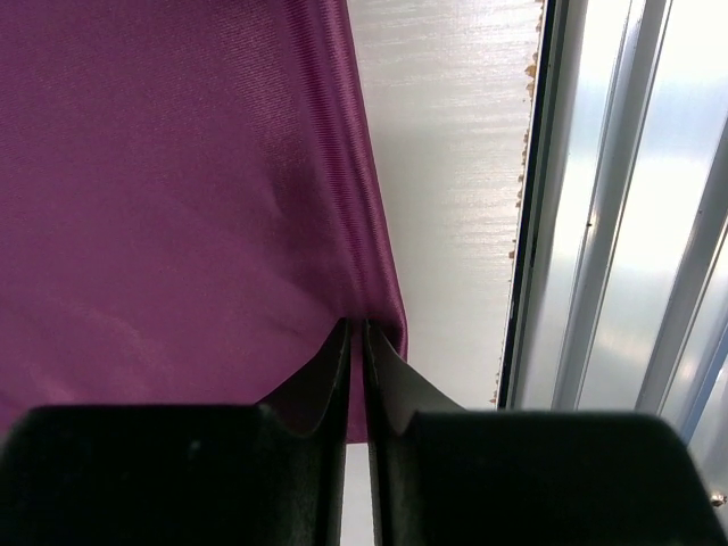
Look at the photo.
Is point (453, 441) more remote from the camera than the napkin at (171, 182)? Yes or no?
No.
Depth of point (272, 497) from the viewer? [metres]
About 0.041 m from the camera.
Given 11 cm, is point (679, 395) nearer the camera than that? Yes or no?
No.
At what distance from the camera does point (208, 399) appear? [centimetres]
Somewhere near 17.5 cm.
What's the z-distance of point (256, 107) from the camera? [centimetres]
Looks like 11.5 cm.
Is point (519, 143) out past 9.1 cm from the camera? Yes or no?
Yes.
